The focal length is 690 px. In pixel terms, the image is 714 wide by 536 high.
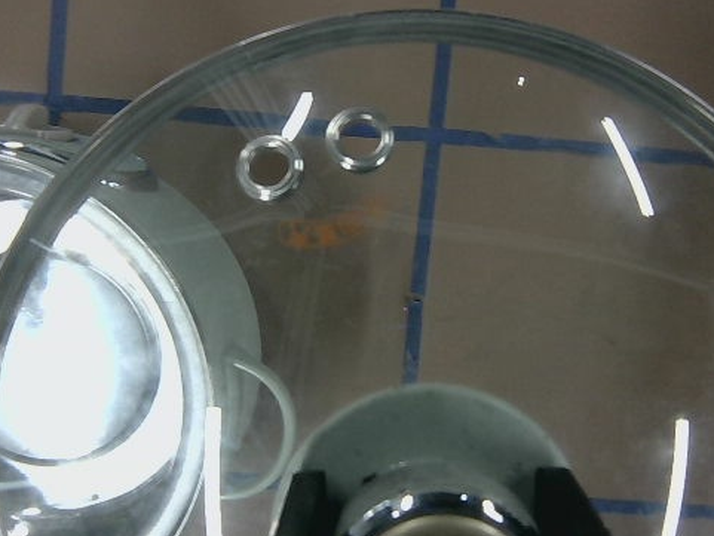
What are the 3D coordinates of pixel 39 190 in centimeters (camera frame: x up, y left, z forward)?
(3.6, 14.7, 32.4)

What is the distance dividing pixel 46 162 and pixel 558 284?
1.007 ft

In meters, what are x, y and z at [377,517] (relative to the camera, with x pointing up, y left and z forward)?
(-0.046, -0.004, 0.127)

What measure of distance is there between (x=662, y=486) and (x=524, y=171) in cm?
23.3

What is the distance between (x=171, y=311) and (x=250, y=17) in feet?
0.671

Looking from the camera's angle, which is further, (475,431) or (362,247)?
(362,247)

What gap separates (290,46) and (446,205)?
269mm

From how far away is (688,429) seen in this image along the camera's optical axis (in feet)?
1.498

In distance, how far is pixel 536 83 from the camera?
0.430m

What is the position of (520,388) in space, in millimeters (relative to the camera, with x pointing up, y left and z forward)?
(-80, -108, 455)

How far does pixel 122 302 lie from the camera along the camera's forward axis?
1.229ft

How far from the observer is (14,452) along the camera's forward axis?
37.3 cm

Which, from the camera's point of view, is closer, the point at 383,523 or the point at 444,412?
the point at 383,523

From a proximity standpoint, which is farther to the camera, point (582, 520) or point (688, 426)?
point (688, 426)

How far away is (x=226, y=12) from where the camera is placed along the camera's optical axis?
1.407 ft

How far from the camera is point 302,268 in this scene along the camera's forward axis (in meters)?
0.445

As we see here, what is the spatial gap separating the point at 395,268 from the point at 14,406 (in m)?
0.231

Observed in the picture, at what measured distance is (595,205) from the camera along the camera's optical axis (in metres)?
0.439

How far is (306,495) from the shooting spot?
14.3cm

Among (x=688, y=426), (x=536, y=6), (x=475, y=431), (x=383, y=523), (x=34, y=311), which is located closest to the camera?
(x=383, y=523)

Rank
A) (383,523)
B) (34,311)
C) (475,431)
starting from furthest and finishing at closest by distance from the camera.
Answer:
(34,311), (475,431), (383,523)

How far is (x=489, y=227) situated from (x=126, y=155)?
295mm

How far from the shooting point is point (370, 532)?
0.412ft
